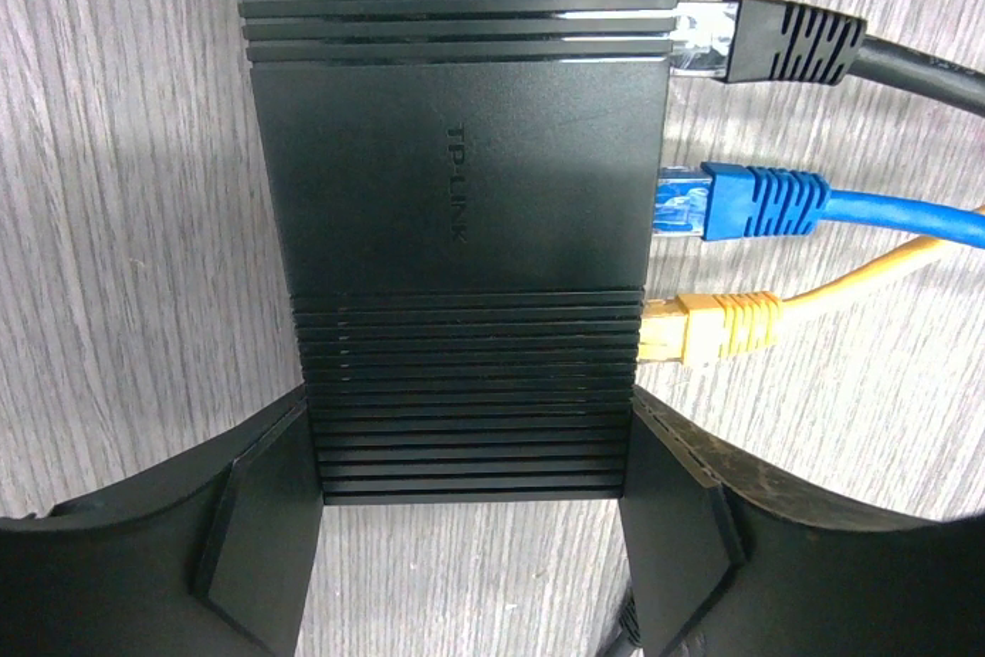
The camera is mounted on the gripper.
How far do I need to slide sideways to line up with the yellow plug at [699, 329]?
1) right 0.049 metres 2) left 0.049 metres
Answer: 1) right 0.049 metres
